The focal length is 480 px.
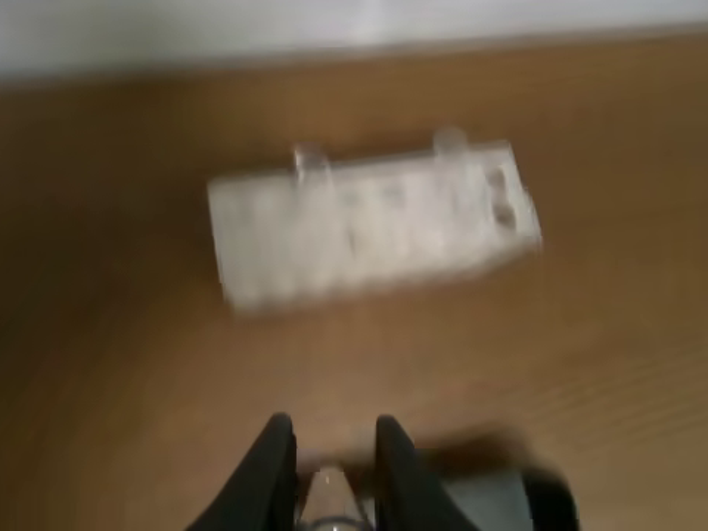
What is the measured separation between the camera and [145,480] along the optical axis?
0.966 ft

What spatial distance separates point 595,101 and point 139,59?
0.376 meters

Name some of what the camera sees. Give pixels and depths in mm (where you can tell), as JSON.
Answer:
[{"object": "white rack", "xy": [373, 221], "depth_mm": 265}, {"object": "test tube", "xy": [326, 499]}]

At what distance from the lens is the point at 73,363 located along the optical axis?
0.303 meters

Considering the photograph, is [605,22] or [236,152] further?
[605,22]

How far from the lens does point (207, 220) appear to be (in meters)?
0.339

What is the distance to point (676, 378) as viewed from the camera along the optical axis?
1.207 ft

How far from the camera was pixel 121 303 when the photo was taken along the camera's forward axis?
1.039 ft

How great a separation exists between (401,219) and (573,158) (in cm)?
21.2

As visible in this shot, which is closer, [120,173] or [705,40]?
[120,173]

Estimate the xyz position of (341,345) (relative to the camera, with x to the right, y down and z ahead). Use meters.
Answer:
(-0.009, 0.056, 0.334)

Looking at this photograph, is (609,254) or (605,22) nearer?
(609,254)

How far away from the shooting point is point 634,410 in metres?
0.356

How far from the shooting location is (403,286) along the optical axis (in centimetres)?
35.2

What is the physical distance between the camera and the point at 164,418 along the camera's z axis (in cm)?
30.5

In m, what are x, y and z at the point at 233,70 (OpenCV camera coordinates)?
(-0.094, -0.153, 0.370)

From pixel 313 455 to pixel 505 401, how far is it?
0.459 feet

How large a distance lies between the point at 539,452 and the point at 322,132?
11.06 inches
